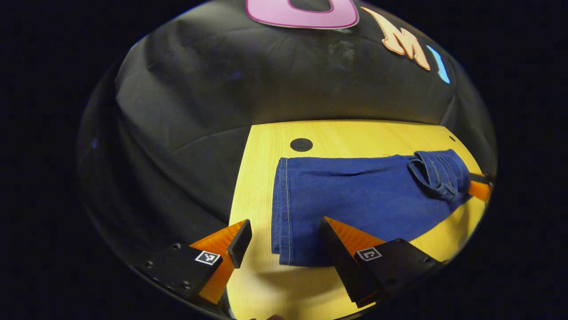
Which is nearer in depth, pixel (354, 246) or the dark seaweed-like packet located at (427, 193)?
dark seaweed-like packet not found
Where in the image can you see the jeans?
(355, 195)
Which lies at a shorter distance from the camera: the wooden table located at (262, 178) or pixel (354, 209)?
pixel (354, 209)
